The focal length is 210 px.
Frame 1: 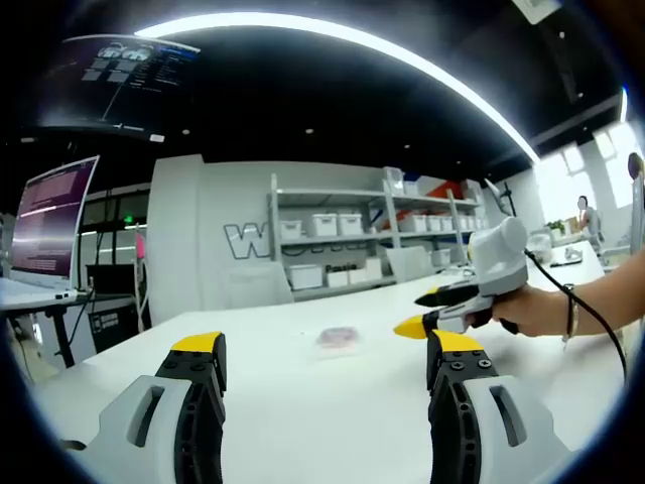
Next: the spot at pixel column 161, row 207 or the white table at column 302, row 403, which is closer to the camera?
white table at column 302, row 403
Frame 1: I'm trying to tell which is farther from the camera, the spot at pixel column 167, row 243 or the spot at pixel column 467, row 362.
spot at pixel column 167, row 243
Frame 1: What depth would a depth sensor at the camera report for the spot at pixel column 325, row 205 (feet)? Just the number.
10.1
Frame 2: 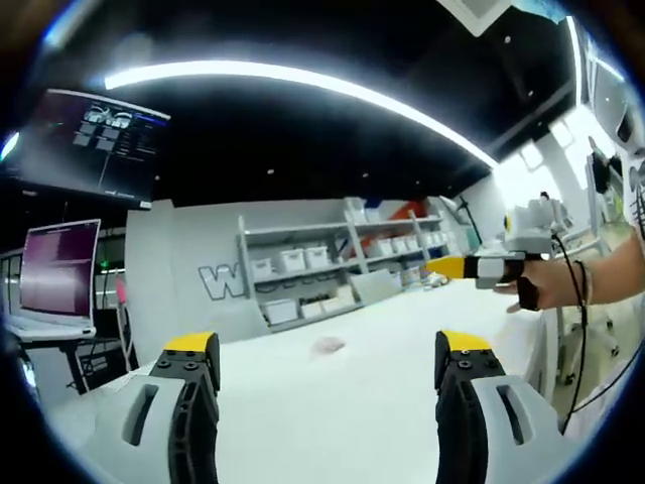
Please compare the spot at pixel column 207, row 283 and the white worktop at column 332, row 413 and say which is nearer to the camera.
white worktop at column 332, row 413
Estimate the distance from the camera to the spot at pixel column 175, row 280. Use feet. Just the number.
7.3
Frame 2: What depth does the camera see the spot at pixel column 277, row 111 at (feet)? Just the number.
6.9
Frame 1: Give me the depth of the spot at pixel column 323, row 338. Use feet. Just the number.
1.3
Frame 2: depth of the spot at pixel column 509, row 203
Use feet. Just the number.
12.1
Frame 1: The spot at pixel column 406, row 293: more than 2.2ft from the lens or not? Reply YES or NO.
YES.
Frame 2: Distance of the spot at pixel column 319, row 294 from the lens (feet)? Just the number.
10.4
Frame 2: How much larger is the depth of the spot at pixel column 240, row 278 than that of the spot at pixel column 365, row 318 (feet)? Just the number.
5.8
